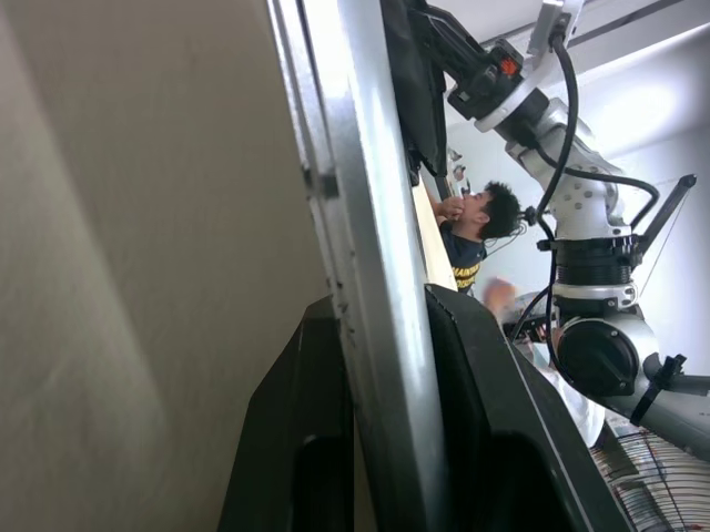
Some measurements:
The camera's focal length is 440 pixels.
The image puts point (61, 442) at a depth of 7.4 cm.
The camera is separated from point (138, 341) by 8.6 cm.
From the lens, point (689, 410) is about 32.8 cm away.
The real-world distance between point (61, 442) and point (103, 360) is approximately 1.5 cm.
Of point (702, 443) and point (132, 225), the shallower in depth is point (132, 225).
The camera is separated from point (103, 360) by 8.2 cm.
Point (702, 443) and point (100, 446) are 40.6 cm apart.
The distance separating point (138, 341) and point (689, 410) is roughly 39.7 cm.
